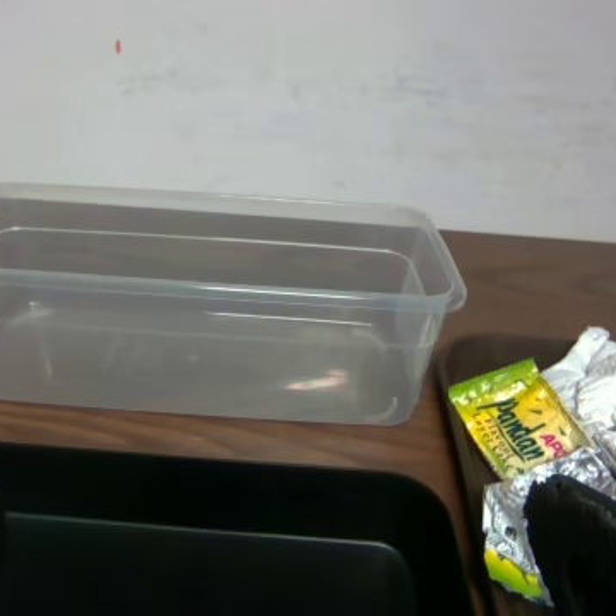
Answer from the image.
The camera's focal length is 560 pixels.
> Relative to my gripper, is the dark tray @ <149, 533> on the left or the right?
left
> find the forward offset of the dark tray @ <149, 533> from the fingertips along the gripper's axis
about 12.5 centimetres
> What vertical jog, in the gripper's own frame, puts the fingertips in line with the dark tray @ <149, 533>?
14.6 centimetres down
